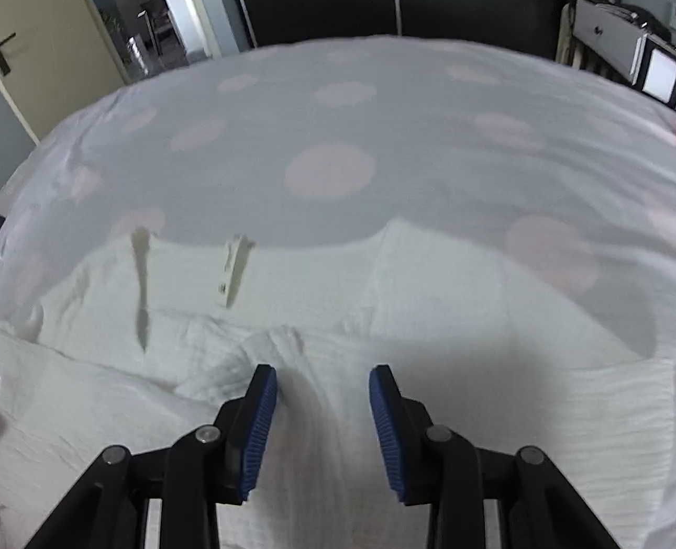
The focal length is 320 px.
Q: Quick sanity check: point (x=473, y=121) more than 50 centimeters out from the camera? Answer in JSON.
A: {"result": false}
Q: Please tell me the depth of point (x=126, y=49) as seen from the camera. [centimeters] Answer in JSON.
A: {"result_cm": 290.1}
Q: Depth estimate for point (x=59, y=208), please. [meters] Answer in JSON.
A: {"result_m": 0.308}
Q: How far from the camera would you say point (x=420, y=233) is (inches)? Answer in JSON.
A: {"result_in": 7.2}
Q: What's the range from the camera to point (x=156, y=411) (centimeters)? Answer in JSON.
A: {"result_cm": 14.4}
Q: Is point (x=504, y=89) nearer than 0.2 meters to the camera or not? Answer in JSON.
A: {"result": false}
